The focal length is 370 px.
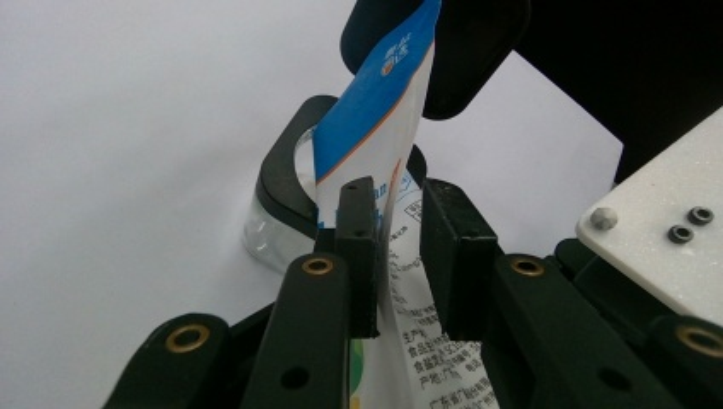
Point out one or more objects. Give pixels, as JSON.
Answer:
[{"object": "clear glass jar", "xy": [273, 234]}]

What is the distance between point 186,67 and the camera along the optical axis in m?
0.268

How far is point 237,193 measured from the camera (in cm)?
23.9

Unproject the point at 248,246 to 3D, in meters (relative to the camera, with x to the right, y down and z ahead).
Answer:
(-0.068, 0.025, 0.223)

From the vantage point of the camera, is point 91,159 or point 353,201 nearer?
point 353,201

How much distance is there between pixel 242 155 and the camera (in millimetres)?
252

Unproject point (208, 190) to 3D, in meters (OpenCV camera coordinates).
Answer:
(-0.096, -0.009, 0.232)

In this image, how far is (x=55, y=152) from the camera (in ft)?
0.685

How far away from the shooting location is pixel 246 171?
24.8cm

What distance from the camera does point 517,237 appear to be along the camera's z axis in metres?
0.315

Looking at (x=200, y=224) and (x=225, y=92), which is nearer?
(x=200, y=224)

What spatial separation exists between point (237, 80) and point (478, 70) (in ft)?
0.603

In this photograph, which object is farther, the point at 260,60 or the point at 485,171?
the point at 485,171

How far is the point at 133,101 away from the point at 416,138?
21.4 cm

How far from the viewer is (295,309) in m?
0.061

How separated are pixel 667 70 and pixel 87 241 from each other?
0.800 meters

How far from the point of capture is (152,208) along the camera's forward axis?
214 millimetres

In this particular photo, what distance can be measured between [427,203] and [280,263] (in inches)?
5.76
